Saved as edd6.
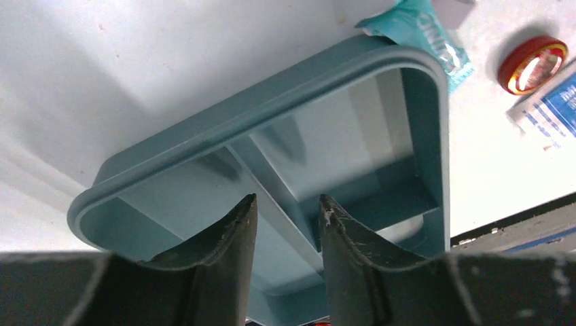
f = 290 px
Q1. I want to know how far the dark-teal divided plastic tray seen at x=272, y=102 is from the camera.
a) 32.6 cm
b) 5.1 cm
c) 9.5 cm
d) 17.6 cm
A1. c)

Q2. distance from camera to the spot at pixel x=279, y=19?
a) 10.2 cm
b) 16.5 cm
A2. a)

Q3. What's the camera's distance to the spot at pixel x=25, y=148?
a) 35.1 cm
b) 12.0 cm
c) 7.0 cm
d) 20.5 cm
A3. b)

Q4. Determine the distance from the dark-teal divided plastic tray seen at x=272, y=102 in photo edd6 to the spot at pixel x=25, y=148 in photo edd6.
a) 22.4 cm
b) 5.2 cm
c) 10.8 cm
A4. c)

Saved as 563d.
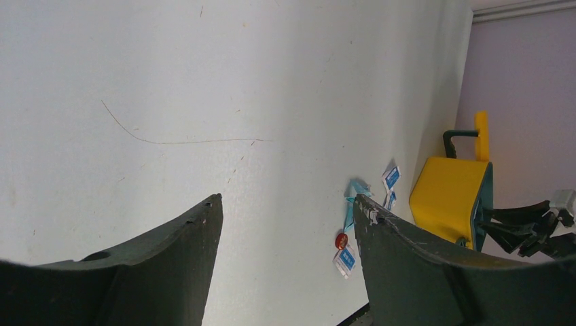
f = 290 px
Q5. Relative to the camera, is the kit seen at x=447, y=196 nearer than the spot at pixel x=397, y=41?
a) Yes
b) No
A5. b)

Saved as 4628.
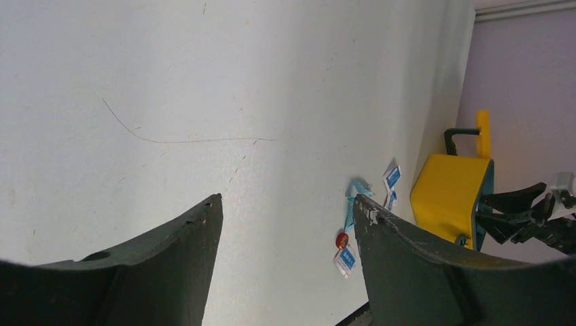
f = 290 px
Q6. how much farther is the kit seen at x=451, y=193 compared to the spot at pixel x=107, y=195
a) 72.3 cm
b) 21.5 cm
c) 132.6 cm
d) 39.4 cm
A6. d)

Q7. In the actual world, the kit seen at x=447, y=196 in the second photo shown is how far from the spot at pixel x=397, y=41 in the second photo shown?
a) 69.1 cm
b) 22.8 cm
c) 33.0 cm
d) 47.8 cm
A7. c)

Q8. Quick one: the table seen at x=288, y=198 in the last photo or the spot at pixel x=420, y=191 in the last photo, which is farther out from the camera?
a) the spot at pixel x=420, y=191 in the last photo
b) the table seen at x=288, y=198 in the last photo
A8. a)

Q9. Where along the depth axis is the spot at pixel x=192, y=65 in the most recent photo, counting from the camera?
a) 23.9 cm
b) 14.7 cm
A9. a)

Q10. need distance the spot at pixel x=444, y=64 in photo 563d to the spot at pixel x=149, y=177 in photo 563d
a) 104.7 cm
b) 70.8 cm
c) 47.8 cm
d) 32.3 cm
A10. b)

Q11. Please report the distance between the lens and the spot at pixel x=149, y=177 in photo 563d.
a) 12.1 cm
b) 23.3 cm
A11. b)

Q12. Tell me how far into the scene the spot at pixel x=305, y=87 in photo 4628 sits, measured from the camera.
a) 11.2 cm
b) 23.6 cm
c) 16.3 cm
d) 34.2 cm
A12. d)

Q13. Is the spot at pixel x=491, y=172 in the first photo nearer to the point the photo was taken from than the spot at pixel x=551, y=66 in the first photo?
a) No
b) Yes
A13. a)

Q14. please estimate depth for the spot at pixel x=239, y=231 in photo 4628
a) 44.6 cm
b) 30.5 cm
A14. b)

